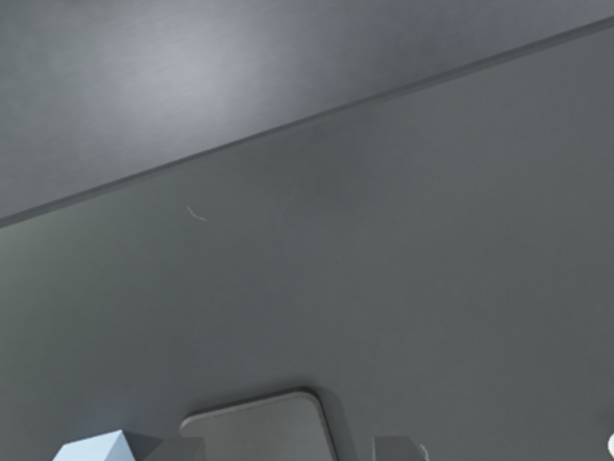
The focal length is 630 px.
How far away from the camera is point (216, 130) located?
1.085m

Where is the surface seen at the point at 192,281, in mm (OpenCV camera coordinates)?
(-51, 23, 286)

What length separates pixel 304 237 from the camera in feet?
0.911

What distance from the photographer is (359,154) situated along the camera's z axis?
0.266m

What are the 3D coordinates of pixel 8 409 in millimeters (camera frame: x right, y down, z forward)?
(-144, 86, 310)

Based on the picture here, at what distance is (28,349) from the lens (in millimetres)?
300

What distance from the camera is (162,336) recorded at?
295 mm

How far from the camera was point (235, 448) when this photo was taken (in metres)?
0.300

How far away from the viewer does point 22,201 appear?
1.139 m

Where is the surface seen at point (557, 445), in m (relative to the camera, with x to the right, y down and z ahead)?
(0.122, 0.105, 0.301)

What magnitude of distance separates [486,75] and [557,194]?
0.060m

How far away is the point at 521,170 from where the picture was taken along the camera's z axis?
26.4cm

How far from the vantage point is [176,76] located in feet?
3.489
